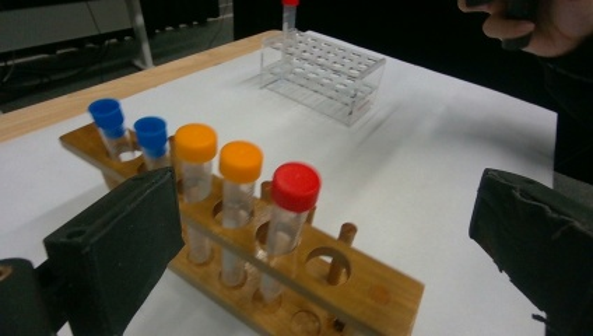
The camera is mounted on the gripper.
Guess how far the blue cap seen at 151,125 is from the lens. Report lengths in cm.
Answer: ~16.5 cm
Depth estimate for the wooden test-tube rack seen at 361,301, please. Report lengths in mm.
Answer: ~137 mm
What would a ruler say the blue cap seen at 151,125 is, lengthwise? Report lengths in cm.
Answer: ~2.1 cm
